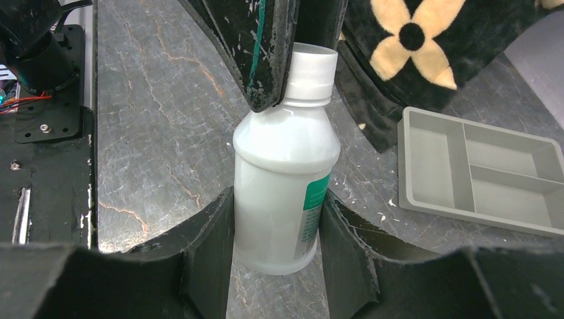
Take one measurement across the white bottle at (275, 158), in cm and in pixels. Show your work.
Physical span ≈ 4.1 cm
Opposite edges: (235, 159), (337, 158)
Span in pixels = √((337 - 235)² + (159 - 158)²) = 102 px
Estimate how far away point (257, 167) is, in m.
0.110
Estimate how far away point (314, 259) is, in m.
0.331
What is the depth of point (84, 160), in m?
0.347
